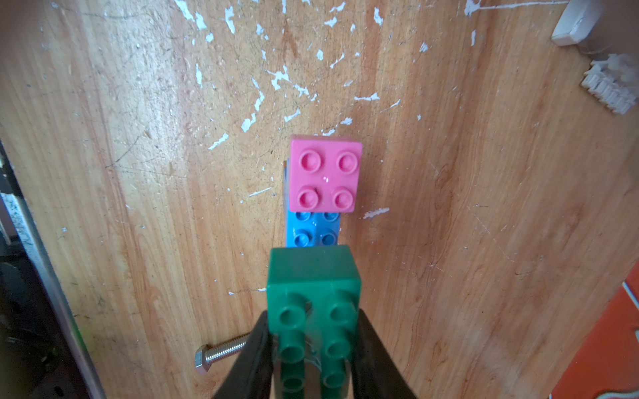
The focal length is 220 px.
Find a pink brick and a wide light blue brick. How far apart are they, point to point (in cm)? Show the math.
Pink brick: at (325, 175), depth ≈ 10.1 cm
Wide light blue brick: at (312, 231), depth ≈ 13.1 cm
Difference in the image plane ≈ 2.9 cm
Depth difference = 13.1 - 10.1 = 3.0 cm
Distance = √(difference in the image plane² + depth difference²) = √(2.9² + 3.0²) = 4.2 cm
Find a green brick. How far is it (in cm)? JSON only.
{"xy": [313, 286], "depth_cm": 7.2}
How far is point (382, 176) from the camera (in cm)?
21.5
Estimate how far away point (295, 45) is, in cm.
16.6
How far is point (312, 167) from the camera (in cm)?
9.9
